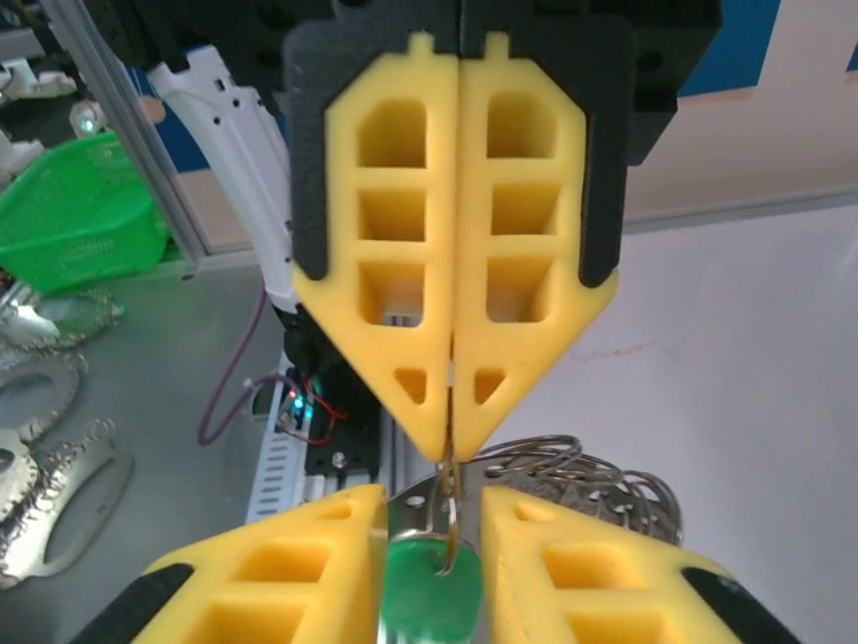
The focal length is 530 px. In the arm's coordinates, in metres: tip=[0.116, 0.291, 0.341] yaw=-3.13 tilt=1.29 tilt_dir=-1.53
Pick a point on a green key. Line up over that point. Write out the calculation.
Green key: at (432, 591)
Where the gripper would land: (433, 510)
Error right in the picture: about -0.003 m
Error up in the picture: about -0.004 m
Picture right, in the arm's axes = (cos(yaw), sin(yaw)) = (cos(-3.13), sin(-3.13)) = (-1.000, -0.012)
Picture up, in the arm's axes = (-sin(yaw), cos(yaw)) = (0.012, -1.000)
Move = error right * picture right + error up * picture up = -0.003 * (-1.000, -0.012) + (-0.004) * (0.012, -1.000) = (0.003, 0.004) m
New position = tip + move = (0.116, 0.291) + (0.003, 0.004) = (0.119, 0.295) m
Length of the move = sqrt(0.003^2 + 0.004^2) = 0.005 m
Lined up to begin with (within 0.02 m)? 0.005 < 0.02, so yes
